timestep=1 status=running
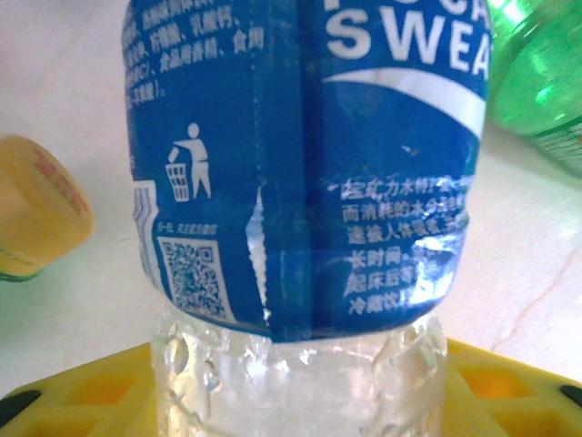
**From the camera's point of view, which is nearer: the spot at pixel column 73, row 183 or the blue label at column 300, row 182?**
The blue label at column 300, row 182

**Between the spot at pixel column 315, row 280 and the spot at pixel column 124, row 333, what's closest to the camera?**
The spot at pixel column 315, row 280

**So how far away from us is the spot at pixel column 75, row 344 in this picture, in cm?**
11.9 cm

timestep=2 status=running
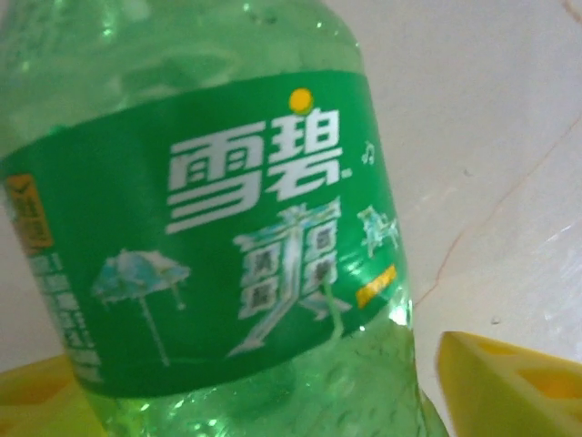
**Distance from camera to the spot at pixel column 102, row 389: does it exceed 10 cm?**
No

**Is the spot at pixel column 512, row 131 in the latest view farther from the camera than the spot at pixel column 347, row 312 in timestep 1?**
Yes

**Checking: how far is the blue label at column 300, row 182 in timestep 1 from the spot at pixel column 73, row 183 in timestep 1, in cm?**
7.5 cm

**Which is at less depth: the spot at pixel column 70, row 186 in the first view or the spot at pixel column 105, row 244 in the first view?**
The spot at pixel column 70, row 186 in the first view

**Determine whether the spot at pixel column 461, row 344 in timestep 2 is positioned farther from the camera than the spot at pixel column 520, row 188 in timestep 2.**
No

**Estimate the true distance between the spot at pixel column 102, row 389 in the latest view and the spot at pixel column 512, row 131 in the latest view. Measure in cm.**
12.5 cm

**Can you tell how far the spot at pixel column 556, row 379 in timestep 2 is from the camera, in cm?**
6.9 cm

